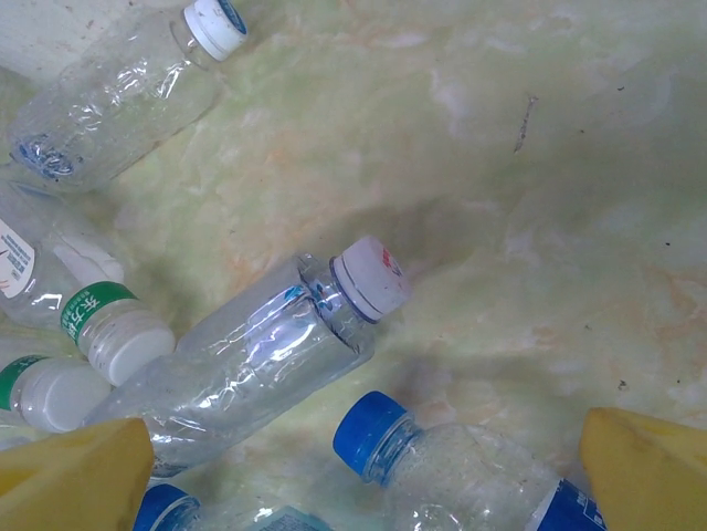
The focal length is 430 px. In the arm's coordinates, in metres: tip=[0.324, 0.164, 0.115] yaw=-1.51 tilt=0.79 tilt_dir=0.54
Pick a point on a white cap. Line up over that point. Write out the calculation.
White cap: at (371, 279)
Where the gripper would land: (467, 403)
Gap right in the image ≈ -0.023 m
Gap up in the image ≈ 0.048 m
Image right, in the arm's axes = (cos(yaw), sin(yaw)) = (cos(-1.51), sin(-1.51)) = (0.061, -0.998)
Image up, in the arm's axes = (-sin(yaw), cos(yaw)) = (0.998, 0.061)
Move = gap right · image right + gap up · image up = -0.023 · (0.061, -0.998) + 0.048 · (0.998, 0.061) = (0.047, 0.026) m
New position = tip + move = (0.324, 0.164) + (0.047, 0.026) = (0.371, 0.190) m
Distance to move = √(0.047² + 0.026²) = 0.054 m
Lined up already (within 0.02 m)? 0.054 ≥ 0.02, so no
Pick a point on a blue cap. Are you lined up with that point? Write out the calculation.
Blue cap: at (371, 417)
Where the gripper would land: (467, 403)
Gap right in the image ≈ -0.028 m
Gap up in the image ≈ -0.002 m
Image right, in the arm's axes = (cos(yaw), sin(yaw)) = (cos(-1.51), sin(-1.51)) = (0.061, -0.998)
Image up, in the arm's axes = (-sin(yaw), cos(yaw)) = (0.998, 0.061)
Move = gap right · image right + gap up · image up = -0.028 · (0.061, -0.998) + (-0.002) · (0.998, 0.061) = (-0.004, 0.028) m
New position = tip + move = (0.324, 0.164) + (-0.004, 0.028) = (0.320, 0.192) m
Distance to move = √((-0.004)² + 0.028²) = 0.028 m
Lined up (within 0.02 m)? 0.028 ≥ 0.02, so no
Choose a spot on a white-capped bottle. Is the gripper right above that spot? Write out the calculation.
White-capped bottle: at (144, 82)
Where the gripper would land: (467, 403)
Gap right in the image ≈ -0.154 m
Gap up in the image ≈ 0.176 m
Image right, in the arm's axes = (cos(yaw), sin(yaw)) = (cos(-1.51), sin(-1.51)) = (0.061, -0.998)
Image up, in the arm's axes = (-sin(yaw), cos(yaw)) = (0.998, 0.061)
Move = gap right · image right + gap up · image up = -0.154 · (0.061, -0.998) + 0.176 · (0.998, 0.061) = (0.166, 0.164) m
New position = tip + move = (0.324, 0.164) + (0.166, 0.164) = (0.490, 0.328) m
Distance to move = √(0.166² + 0.164²) = 0.233 m
Lined up (within 0.02 m)? 0.233 ≥ 0.02, so no
